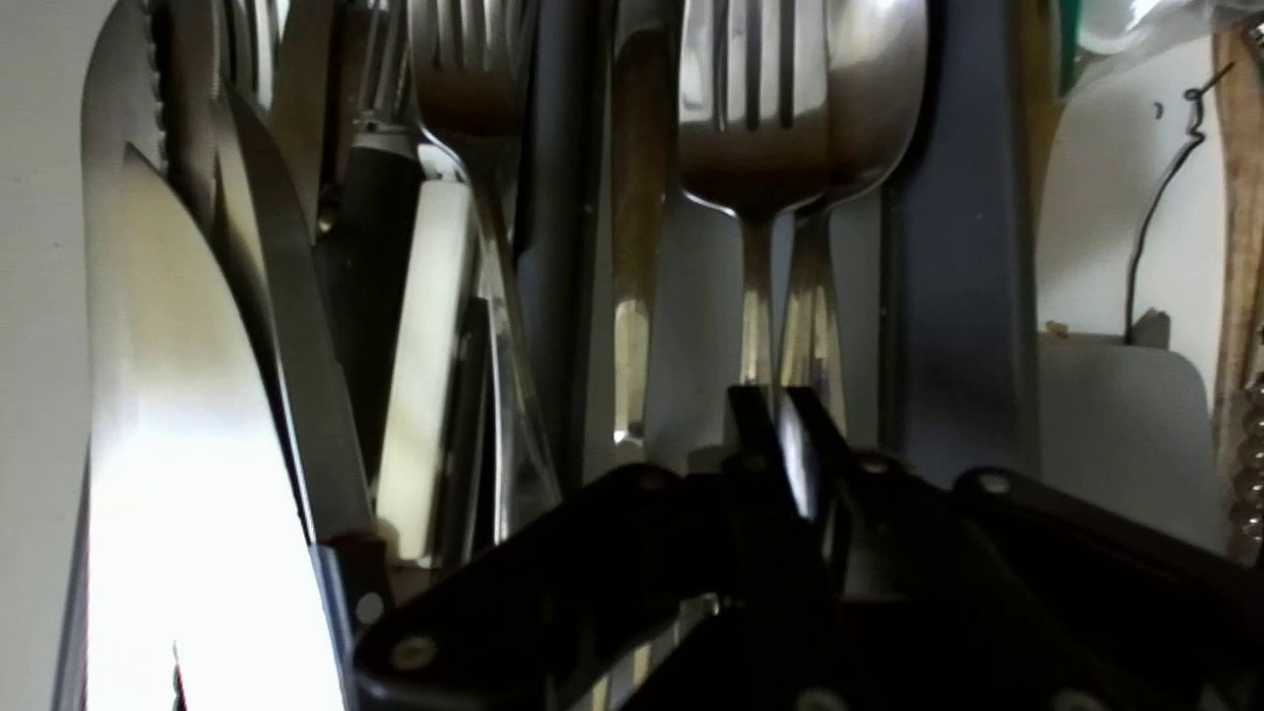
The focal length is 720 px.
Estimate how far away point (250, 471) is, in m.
0.18
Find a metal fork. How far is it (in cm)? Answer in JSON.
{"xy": [752, 115], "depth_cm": 18.8}
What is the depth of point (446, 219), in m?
0.20
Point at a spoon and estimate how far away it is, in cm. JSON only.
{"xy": [866, 156], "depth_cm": 19.1}
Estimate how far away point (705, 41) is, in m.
0.19
